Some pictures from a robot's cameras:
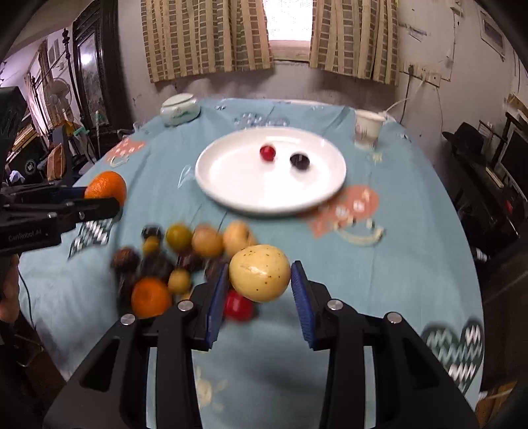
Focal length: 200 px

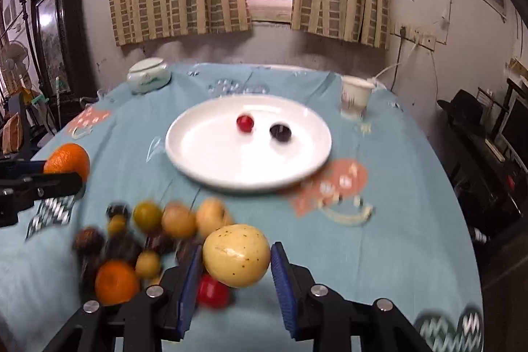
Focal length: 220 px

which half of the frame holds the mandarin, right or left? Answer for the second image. left
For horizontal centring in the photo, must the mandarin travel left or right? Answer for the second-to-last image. right
